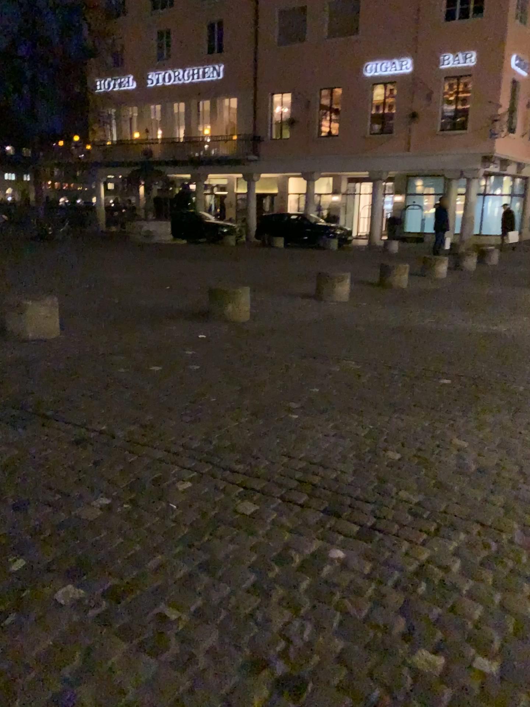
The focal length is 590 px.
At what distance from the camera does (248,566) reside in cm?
212

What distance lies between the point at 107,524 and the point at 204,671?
0.90 meters

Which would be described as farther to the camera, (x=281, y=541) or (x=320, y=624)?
(x=281, y=541)

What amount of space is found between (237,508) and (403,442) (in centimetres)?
120

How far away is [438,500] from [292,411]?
1326 millimetres

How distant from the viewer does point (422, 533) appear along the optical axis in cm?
236

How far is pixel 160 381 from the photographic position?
4.42m

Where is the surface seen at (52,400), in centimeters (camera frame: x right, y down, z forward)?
(-144, 37, 397)

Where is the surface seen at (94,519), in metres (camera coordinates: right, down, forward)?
(-0.71, 0.72, 2.43)

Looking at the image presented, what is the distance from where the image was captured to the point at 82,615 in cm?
186

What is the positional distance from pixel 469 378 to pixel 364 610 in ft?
9.87

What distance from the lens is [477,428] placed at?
11.5 feet

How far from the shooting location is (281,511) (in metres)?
2.51

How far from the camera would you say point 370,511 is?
253cm

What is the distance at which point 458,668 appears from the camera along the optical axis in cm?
166

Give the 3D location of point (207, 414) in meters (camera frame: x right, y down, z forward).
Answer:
(-0.36, 0.43, 3.70)

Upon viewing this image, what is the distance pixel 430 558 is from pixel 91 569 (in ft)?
4.09

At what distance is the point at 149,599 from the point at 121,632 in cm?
16

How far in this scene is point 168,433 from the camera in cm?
337
